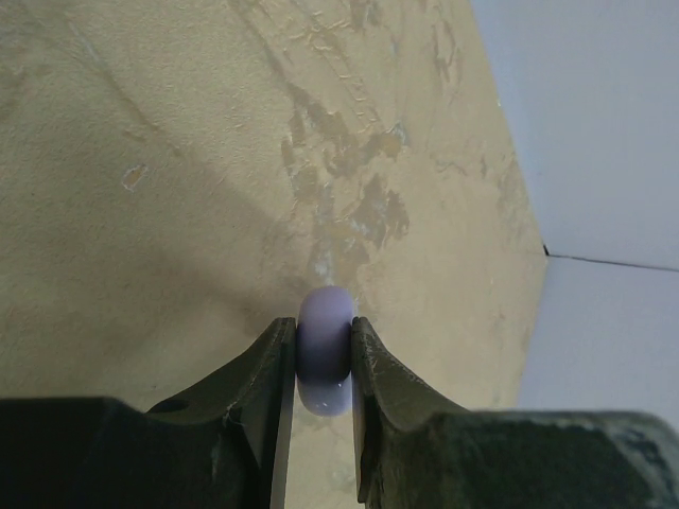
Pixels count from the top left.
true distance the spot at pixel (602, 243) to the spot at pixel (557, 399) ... 26 cm
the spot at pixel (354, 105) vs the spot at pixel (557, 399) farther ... the spot at pixel (557, 399)
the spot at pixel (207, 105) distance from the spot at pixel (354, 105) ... 9 cm
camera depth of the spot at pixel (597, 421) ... 3 cm
